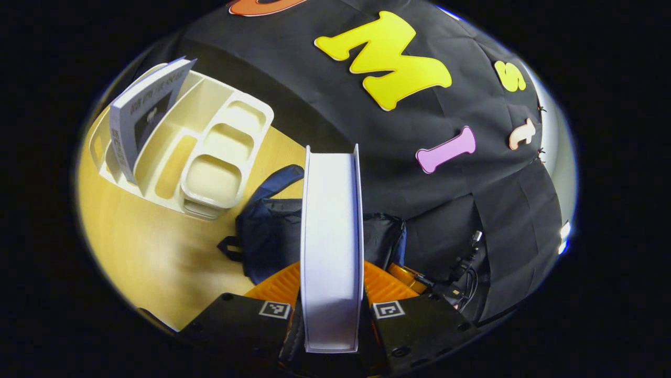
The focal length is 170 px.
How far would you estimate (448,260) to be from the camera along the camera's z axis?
77.3cm

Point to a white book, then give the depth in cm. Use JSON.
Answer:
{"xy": [331, 236], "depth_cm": 10.4}

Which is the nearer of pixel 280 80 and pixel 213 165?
pixel 213 165

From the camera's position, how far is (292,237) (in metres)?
0.38

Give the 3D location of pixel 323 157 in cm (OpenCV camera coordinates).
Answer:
(-0.9, -3.0, 12.8)

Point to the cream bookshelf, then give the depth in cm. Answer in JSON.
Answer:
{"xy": [209, 152], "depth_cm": 18.3}

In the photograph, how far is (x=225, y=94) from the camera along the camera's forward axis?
0.20m

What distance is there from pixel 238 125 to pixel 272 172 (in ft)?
0.83

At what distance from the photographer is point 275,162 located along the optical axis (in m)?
0.49

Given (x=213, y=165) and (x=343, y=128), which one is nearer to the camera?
(x=213, y=165)

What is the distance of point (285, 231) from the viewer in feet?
1.24

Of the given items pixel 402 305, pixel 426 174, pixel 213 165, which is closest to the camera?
pixel 402 305

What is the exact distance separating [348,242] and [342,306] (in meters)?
0.05

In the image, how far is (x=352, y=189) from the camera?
0.383ft

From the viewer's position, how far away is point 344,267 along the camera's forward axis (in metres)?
0.10

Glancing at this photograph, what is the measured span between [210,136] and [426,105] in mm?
570

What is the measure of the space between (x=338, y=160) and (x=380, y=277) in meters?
0.10

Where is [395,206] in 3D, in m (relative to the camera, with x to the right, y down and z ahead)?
(0.304, 0.084, 0.788)

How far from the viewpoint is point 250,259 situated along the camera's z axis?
0.993 feet
